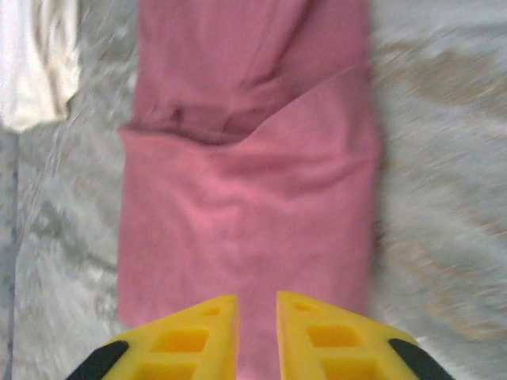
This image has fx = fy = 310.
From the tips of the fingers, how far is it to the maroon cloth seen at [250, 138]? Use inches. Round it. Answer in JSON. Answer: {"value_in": 5}
